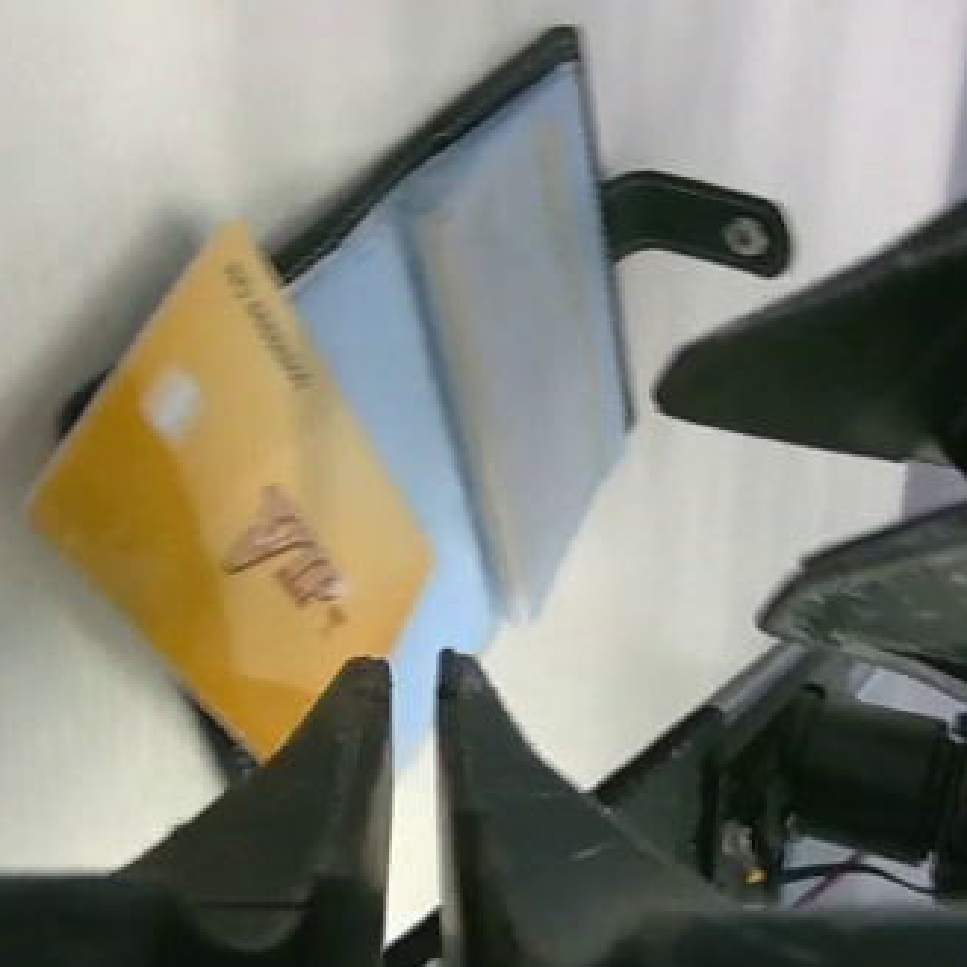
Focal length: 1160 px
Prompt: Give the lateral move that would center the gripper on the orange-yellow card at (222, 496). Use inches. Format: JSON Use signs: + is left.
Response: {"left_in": 1.1}

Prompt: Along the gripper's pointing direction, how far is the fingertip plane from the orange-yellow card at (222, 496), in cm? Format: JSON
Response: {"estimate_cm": 3.0}

